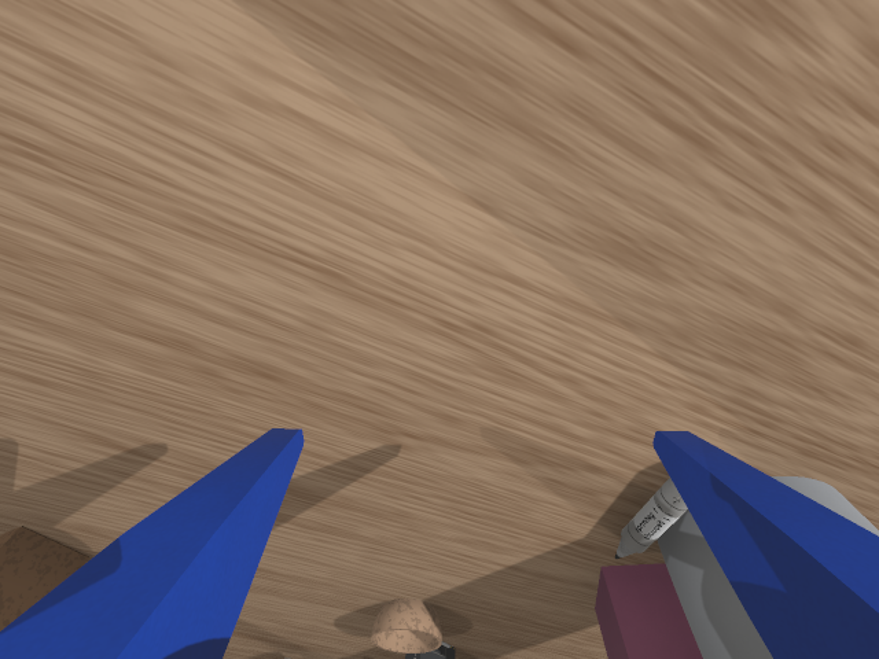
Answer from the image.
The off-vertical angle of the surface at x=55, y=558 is 0°.
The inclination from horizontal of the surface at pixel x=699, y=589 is 88°.
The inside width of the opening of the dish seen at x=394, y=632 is 4.9 cm.
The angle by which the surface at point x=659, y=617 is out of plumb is 0°.
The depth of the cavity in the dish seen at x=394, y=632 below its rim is 1.6 cm.
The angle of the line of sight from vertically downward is 35°.
